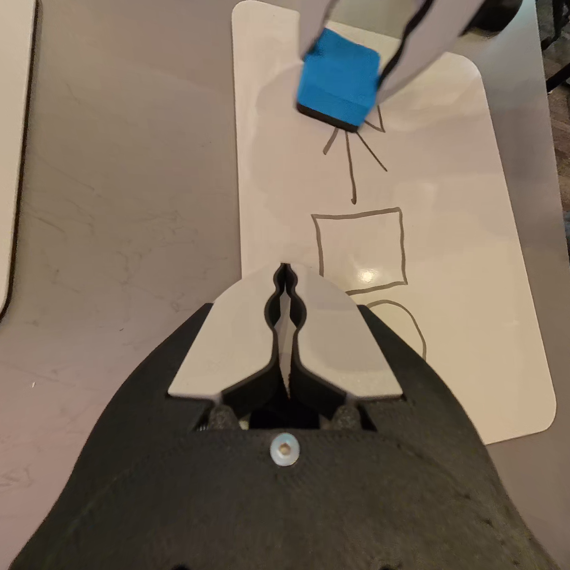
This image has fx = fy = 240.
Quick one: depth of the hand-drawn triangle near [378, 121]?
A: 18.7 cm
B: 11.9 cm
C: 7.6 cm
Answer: A
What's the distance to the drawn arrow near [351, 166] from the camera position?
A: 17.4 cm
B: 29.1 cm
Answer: A
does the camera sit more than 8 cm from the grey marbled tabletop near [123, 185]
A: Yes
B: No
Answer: A
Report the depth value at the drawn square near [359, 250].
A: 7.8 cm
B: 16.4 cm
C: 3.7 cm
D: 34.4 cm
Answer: B
